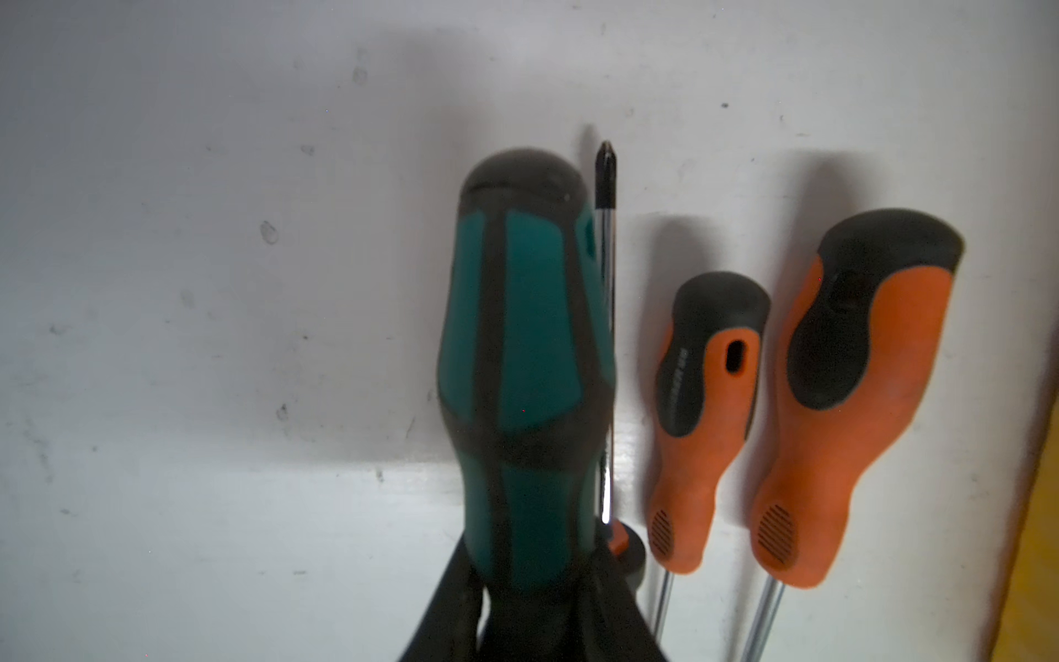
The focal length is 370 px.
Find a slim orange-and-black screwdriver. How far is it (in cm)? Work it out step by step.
Location: (862, 327)
Endpoints: (795, 586), (893, 209)
Apparent span = sqrt((893 - 795)^2 + (586 - 209)^2) = 390 px
Physical span ≈ 10.0 cm
Distance = focal length * physical span / apparent span = 370 * 10.0 / 390 = 9.5 cm
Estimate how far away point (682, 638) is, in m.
0.134
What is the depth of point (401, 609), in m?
0.124
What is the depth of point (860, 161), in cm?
10.2
